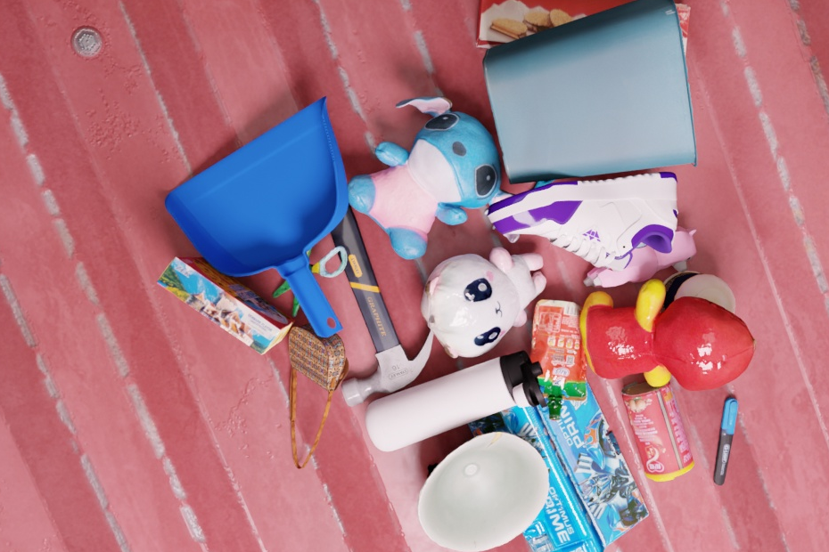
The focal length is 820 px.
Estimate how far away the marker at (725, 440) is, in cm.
112.5
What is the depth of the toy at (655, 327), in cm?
101.0
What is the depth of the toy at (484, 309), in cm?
104.5
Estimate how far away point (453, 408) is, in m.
0.984
